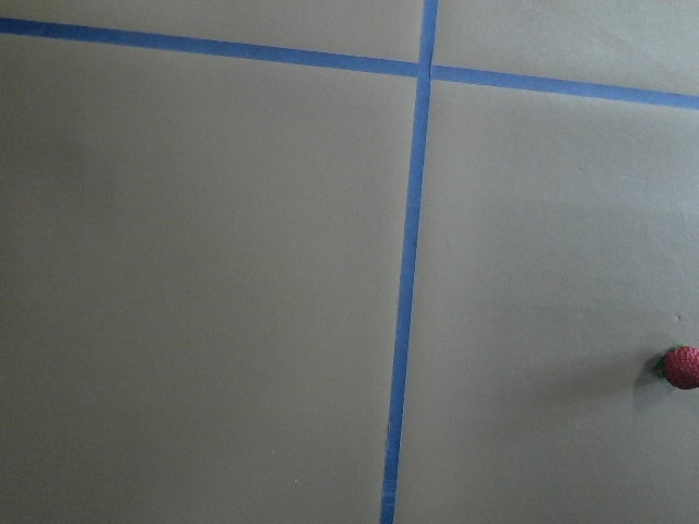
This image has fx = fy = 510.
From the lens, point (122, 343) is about 34.1 cm away.
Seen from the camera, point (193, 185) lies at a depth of 34.2 cm.
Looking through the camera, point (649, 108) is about 36.7 cm away.
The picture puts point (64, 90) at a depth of 33.2 cm.
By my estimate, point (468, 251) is 36.0 cm from the camera.
